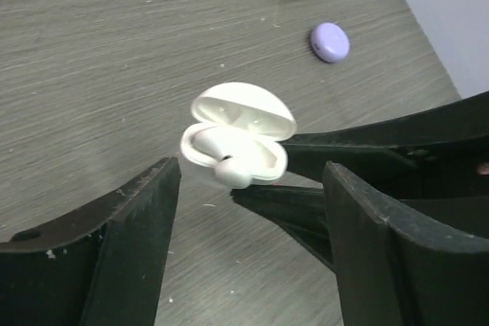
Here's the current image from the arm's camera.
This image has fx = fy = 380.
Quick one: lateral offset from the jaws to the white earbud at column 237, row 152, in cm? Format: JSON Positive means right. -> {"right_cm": -0.5}
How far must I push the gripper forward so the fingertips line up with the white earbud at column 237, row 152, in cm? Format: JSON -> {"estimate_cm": 1.1}
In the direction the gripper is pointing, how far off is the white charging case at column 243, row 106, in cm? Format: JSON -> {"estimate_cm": 2.6}
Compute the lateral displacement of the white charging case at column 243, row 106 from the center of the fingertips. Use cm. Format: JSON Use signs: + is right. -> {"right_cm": -0.3}
